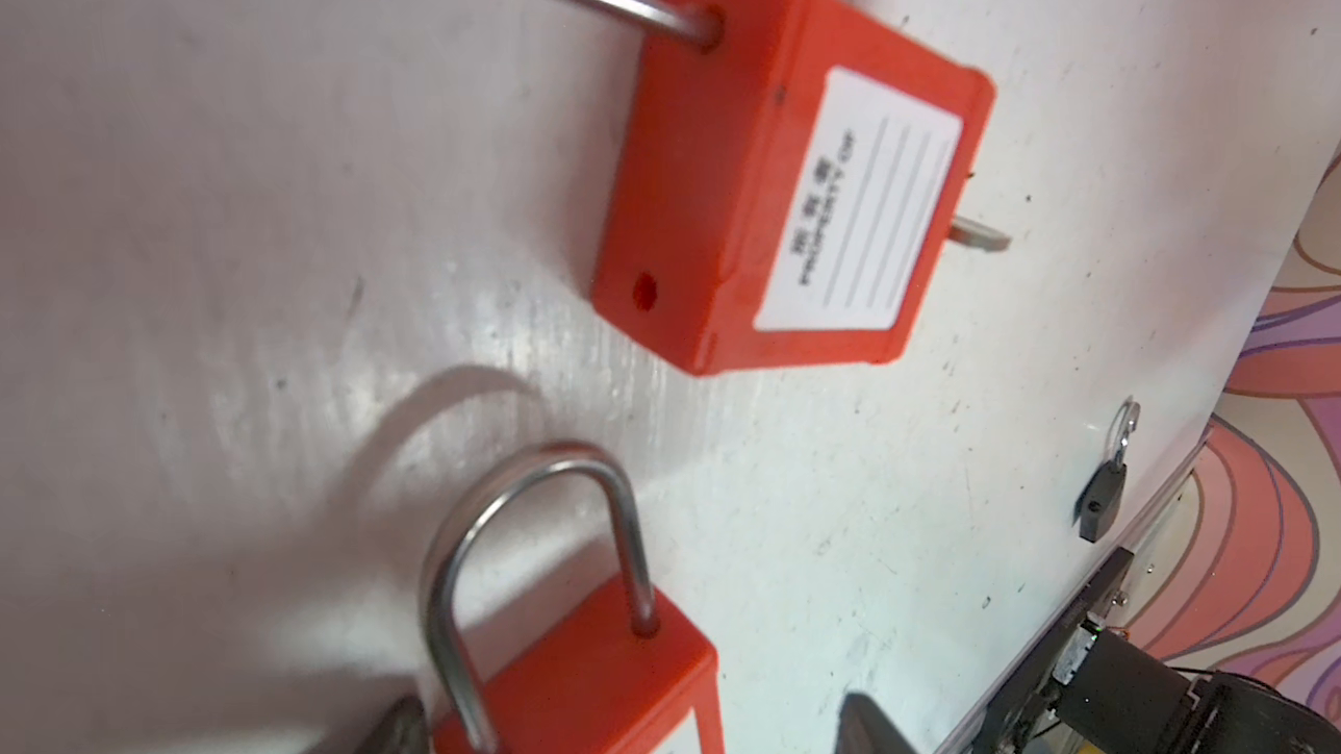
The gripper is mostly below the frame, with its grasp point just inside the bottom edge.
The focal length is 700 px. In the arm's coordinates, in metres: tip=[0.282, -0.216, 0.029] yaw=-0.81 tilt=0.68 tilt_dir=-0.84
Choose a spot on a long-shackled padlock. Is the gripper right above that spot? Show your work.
Long-shackled padlock: pixel (579, 747)
Spot straight below the gripper: (594, 711)
Error right in the image ≈ -0.003 m
Error up in the image ≈ -0.002 m
Image right, in the arm's axes = (cos(yaw), sin(yaw)) = (cos(-0.81), sin(-0.81)) = (0.689, -0.724)
Image up, in the arm's axes = (-sin(yaw), cos(yaw)) = (0.724, 0.689)
Move = error right * image right + error up * image up = -0.003 * (0.689, -0.724) + (-0.002) * (0.724, 0.689) = (-0.004, 0.001) m
Target = tip + move = (0.282, -0.216) + (-0.004, 0.001) = (0.278, -0.215) m
Distance to move = sqrt((-0.004)^2 + 0.001^2) = 0.004 m
Lined up (within 0.02 m)? 0.004 < 0.02, so yes
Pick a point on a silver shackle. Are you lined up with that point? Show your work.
Silver shackle: pixel (565, 455)
Spot straight below the gripper: (594, 711)
Error right in the image ≈ 0.005 m (measured parallel to the ground, though from here the point appears left of the landing spot)
Error up in the image ≈ 0.033 m
Image right, in the arm's axes = (cos(yaw), sin(yaw)) = (cos(-0.81), sin(-0.81)) = (0.689, -0.724)
Image up, in the arm's axes = (-sin(yaw), cos(yaw)) = (0.724, 0.689)
Move = error right * image right + error up * image up = 0.005 * (0.689, -0.724) + 0.033 * (0.724, 0.689) = (0.027, 0.019) m
Target = tip + move = (0.282, -0.216) + (0.027, 0.019) = (0.309, -0.197) m
Distance to move = sqrt(0.027^2 + 0.019^2) = 0.033 m
Lined up (within 0.02 m)? 0.033 >= 0.02, so no
